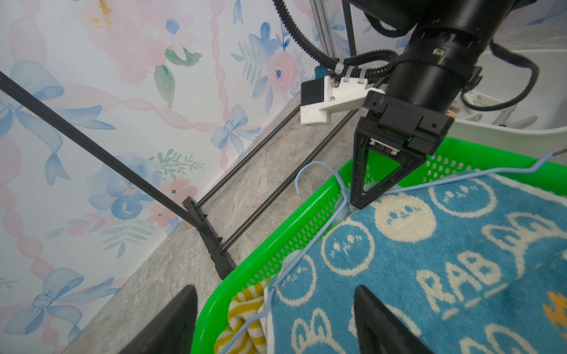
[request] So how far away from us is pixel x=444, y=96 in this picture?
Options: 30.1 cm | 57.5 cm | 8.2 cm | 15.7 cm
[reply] 15.7 cm
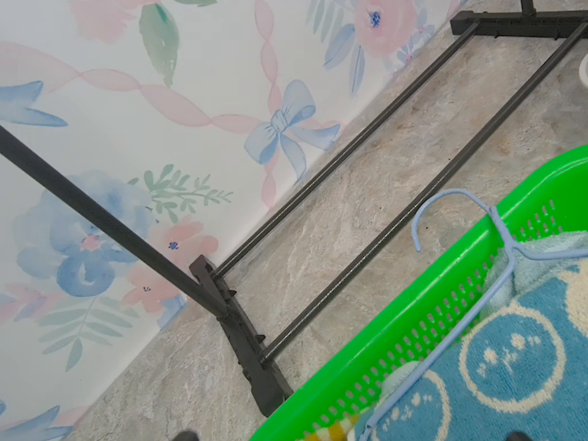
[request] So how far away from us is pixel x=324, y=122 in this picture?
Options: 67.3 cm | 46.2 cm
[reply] 67.3 cm
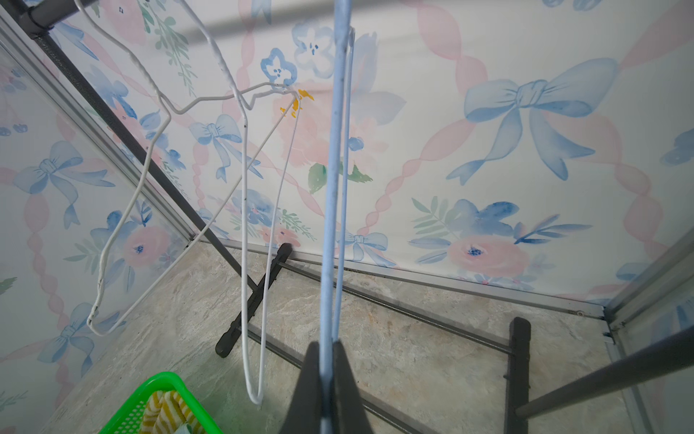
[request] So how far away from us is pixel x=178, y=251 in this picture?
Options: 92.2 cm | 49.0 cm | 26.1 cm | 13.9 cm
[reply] 92.2 cm
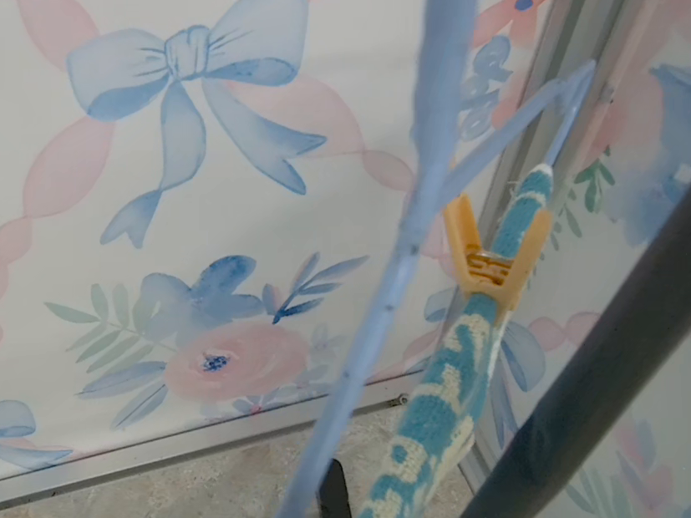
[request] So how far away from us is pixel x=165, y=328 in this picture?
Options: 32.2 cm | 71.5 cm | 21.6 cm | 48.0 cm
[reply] 48.0 cm
